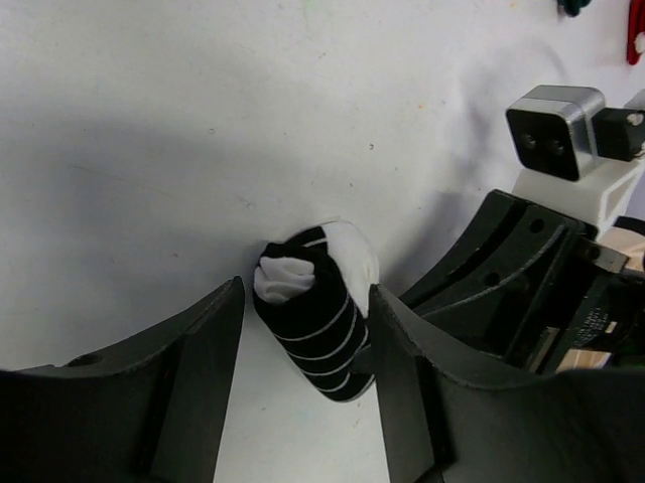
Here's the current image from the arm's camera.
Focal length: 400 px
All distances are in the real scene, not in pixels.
Operator: Now find how far the point at x=383, y=22 is from the point at x=95, y=74. A rough figure will do. Don't use digits.
Robot: Five inches
Operator: the depth at the point at x=237, y=220? A rough figure will do. Don't use digits.
Robot: Six inches
Operator: Please report the distance between the lens and the point at x=32, y=420. A rough figure will do. Don't use digits.
Robot: Two inches
Operator: I want to know how far the point at x=383, y=22 is from the camera. A rough figure will do. Don't use digits.
Robot: Seven inches
Operator: Find the depth of the point at x=95, y=74. A rough figure will do. Don't use digits.
Robot: Five inches
Operator: Next, the distance between the point at x=425, y=378 and the point at x=32, y=420. A rough figure will do. Don't use digits.
Robot: Two inches
Operator: Tell me the distance between the camera and the point at x=425, y=378. A rough figure will do. Don't use digits.
Robot: Three inches
Operator: I need the actual distance from the point at x=237, y=220 to the point at x=435, y=442, not the on-screen one. A rough figure will do. Don't use digits.
Robot: Five inches
